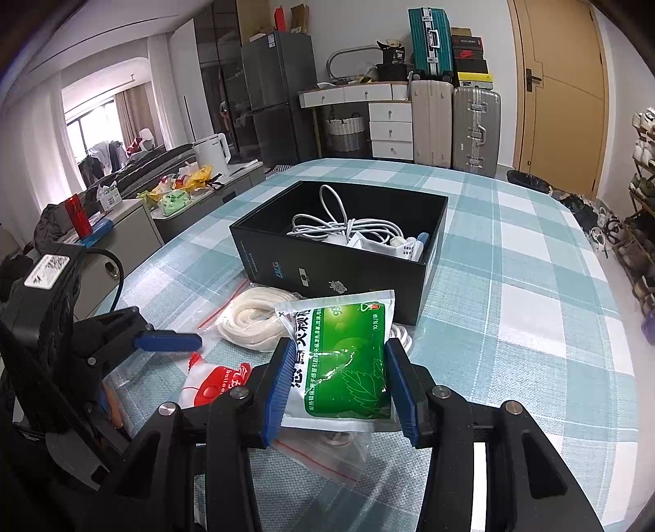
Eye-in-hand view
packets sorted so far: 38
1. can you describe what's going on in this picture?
a black gripper with blue pads is reaching toward a green and white packet on a table with a checked cloth. an open black box with white cables sits behind it, along with a coil of white cord. the room around it has suitcases, a white desk with drawers, a dark fridge and a shoe rack.
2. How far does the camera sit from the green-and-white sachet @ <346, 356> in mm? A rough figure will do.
Roughly 117 mm.
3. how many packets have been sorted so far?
38 packets
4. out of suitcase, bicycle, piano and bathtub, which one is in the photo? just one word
suitcase
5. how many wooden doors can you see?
there's one wooden door.
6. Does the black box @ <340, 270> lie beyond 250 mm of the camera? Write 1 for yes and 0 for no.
0
